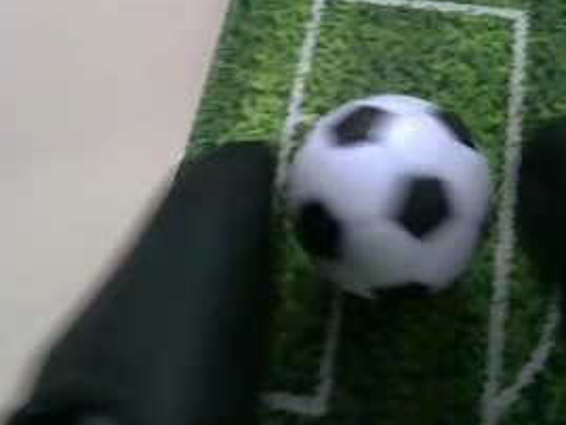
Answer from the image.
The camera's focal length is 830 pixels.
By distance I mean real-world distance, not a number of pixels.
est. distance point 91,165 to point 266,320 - 4 centimeters
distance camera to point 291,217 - 9 centimeters
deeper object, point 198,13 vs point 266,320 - point 198,13
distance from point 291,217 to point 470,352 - 3 centimeters
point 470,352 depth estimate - 10 centimeters
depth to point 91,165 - 12 centimeters
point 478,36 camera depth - 11 centimeters
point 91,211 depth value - 12 centimeters
